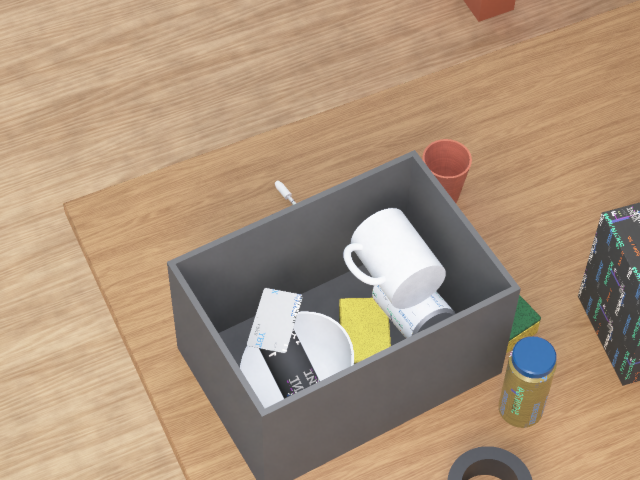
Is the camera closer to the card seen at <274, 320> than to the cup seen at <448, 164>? yes
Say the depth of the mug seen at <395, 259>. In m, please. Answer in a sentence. The mug seen at <395, 259> sits about 1.99 m away.
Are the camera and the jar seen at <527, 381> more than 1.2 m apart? yes
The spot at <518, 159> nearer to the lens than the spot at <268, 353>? no
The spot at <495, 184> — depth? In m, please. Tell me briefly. 2.32 m from the camera.
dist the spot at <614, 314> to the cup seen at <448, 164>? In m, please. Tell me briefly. approx 0.37 m
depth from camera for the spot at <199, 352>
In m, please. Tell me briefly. Maybe 2.02 m.
